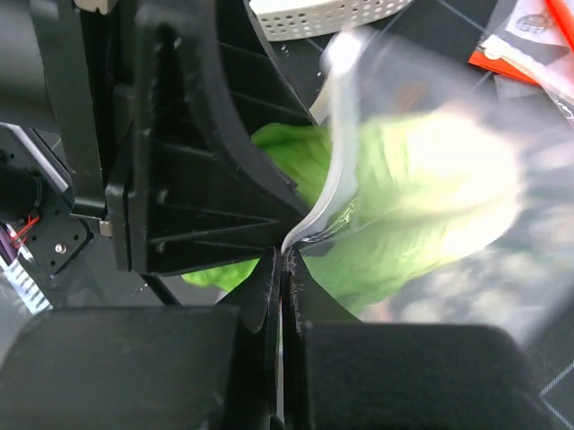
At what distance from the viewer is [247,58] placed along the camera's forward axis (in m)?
0.152

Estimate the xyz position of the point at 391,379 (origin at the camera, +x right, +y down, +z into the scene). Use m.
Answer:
(0.009, 0.015, 0.031)

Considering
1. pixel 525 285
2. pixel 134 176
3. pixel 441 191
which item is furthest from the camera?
pixel 525 285

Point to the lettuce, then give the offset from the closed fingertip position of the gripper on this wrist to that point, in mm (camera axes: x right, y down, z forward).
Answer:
(422, 188), offset (67, -30, 17)

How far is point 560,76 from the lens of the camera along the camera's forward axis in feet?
0.976

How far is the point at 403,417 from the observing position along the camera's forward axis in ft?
0.095

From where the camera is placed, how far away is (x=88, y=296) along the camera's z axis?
0.378m

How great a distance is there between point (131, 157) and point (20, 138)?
0.435 m

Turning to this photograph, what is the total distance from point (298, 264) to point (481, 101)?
0.942ft

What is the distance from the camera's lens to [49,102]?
99 mm

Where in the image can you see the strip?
(335, 152)

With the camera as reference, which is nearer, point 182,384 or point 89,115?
point 182,384

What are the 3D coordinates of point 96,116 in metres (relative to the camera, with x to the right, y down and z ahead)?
(-0.052, -0.026, 0.094)

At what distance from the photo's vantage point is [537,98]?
30.6 cm

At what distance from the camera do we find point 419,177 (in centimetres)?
16.6

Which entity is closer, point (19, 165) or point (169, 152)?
point (169, 152)

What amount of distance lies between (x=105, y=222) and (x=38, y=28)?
6.4 centimetres

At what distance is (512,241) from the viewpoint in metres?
0.298

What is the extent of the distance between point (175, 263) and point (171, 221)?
0.023m
